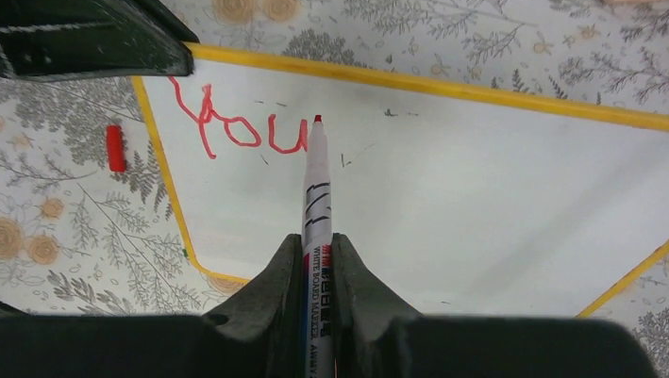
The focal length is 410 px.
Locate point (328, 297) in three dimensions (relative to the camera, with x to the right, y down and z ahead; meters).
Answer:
(-0.002, 0.031, 0.116)

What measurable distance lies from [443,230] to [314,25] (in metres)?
0.214

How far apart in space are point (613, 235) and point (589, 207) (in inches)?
1.11

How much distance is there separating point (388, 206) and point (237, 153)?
9.3 centimetres

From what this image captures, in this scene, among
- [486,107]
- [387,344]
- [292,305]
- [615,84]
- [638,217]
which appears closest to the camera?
[387,344]

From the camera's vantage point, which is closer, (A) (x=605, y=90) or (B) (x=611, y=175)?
(B) (x=611, y=175)

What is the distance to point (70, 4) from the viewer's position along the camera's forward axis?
16.7 cm

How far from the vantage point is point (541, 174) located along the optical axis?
20.6 cm

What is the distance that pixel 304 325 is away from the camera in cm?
11.0

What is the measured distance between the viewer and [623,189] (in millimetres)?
204

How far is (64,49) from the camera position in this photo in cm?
18.2

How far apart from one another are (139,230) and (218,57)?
0.234 meters

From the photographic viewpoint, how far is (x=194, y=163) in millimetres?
241

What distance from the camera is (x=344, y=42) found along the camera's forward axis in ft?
1.166

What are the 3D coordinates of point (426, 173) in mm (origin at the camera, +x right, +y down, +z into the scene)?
(48, -8, 219)

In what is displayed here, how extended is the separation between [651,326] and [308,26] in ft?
1.285

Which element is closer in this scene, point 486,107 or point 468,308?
point 486,107

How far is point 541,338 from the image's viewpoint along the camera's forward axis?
3.3cm

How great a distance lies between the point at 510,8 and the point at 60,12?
333 millimetres

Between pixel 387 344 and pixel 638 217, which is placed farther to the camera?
pixel 638 217

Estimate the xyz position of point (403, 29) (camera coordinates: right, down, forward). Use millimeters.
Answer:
(59, -137, 354)

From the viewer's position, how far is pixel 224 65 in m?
0.188

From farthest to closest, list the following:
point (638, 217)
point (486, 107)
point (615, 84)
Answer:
point (615, 84)
point (638, 217)
point (486, 107)
